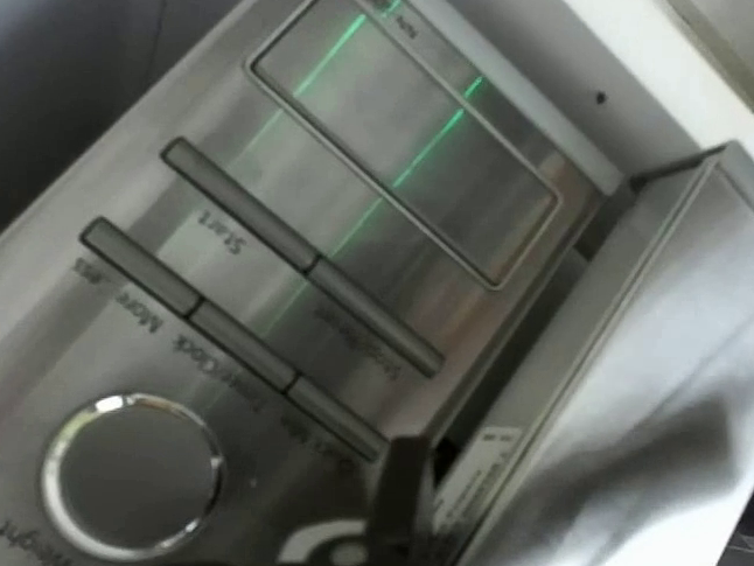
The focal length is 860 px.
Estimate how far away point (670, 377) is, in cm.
18.6
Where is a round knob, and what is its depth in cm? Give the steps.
Pixel: (133, 467)
Edge pixels: (104, 558), (157, 397)
Apparent size = √((157 - 104)² + (558 - 397)²) = 169 px
Real size ≈ 2.8 cm
Distance from the camera = focal length × real size / apparent size = 860 × 2.8 / 169 = 14.2 cm
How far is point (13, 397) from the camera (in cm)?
14.5
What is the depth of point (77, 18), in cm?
23.7
